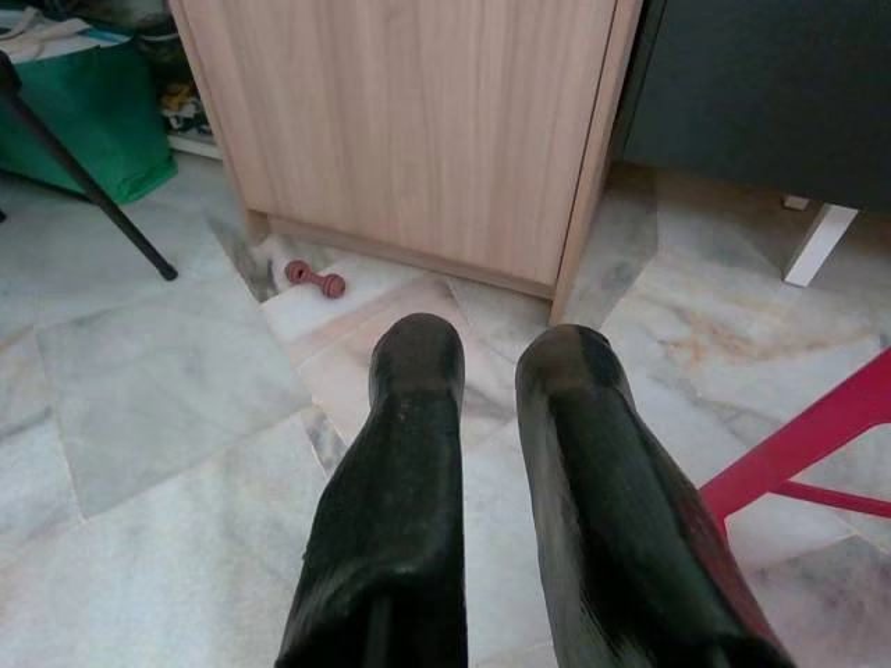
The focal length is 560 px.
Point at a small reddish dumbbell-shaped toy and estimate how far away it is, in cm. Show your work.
Pixel: (298, 272)
Edges: (285, 267), (345, 291)
Apparent size = √((345 − 285)² + (291 − 267)²) = 65 px
Real size ≈ 11.4 cm
Distance = focal length × real size ÷ apparent size = 560 × 11.4 ÷ 65 = 98.2 cm
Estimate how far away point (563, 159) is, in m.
0.677
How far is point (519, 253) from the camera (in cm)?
80.6
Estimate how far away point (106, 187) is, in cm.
106.0
